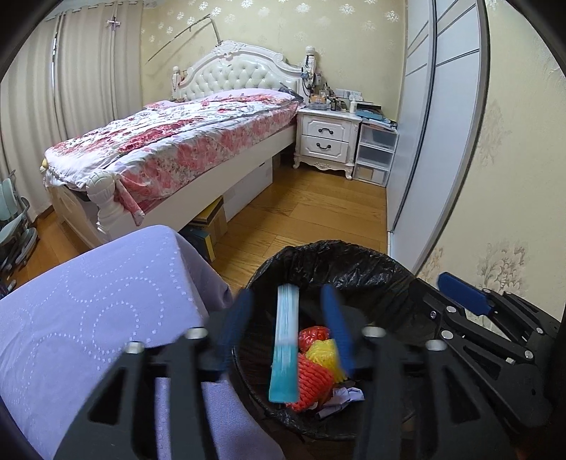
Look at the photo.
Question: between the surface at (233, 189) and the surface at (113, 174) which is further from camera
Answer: surface at (233, 189)

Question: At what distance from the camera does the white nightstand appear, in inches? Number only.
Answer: 65.8

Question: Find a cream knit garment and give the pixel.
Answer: not visible

